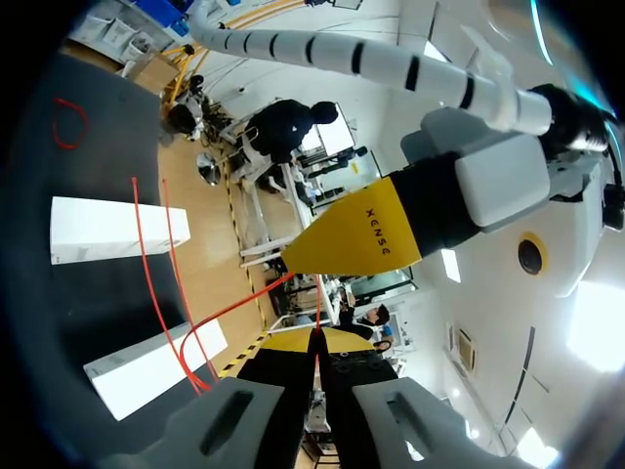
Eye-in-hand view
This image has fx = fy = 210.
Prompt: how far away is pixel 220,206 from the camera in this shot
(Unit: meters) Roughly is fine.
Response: 1.9 metres.

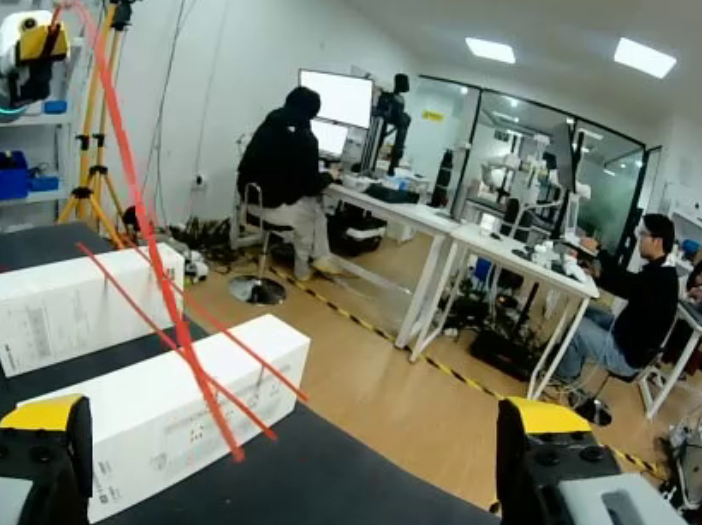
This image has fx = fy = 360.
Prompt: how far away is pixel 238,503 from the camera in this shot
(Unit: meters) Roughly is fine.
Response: 0.3 metres.

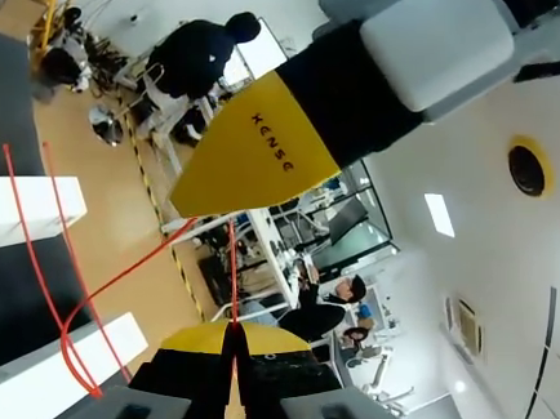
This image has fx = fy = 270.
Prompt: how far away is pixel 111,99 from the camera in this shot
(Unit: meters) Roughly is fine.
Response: 1.9 metres.

